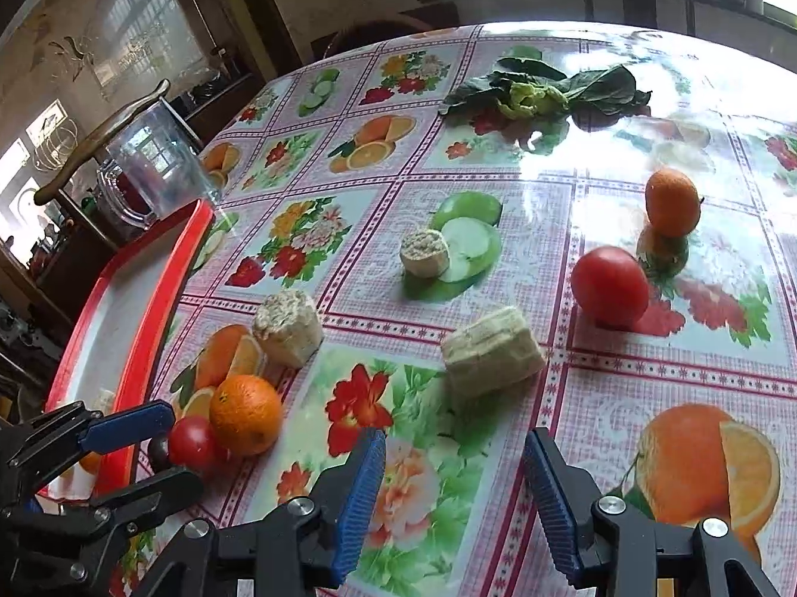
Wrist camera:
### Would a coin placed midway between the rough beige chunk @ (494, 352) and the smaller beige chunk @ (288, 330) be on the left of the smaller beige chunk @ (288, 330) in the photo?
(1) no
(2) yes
1

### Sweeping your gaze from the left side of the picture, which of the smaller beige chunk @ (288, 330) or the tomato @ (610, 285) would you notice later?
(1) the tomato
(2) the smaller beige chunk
1

